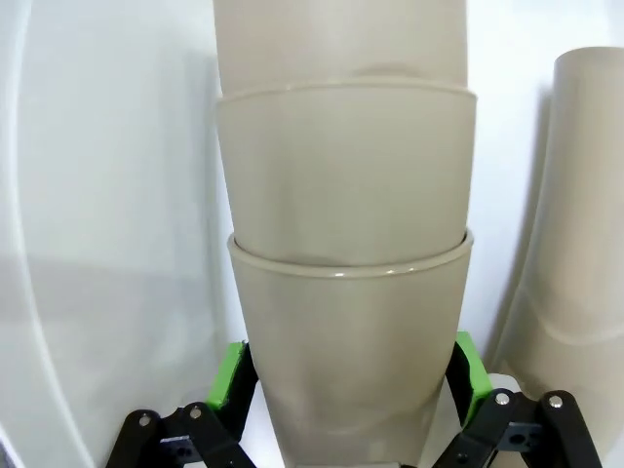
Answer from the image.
the depth at the spot at [307, 231]? Tell me briefly.
That's 76 mm.
the depth at the spot at [300, 215]? Tell me briefly.
That's 75 mm.
the depth at the spot at [268, 346]? Tell me briefly.
That's 96 mm.
the depth at the spot at [382, 395]? Tell me briefly.
That's 90 mm.
the depth at the spot at [276, 383]? Tell me briefly.
That's 100 mm.
the depth at the spot at [321, 297]? Tell me briefly.
That's 80 mm.
What's the spatial distance between the spot at [268, 346] and the spot at [276, 383]? Tell me briefly.
Around 14 mm, point to point.
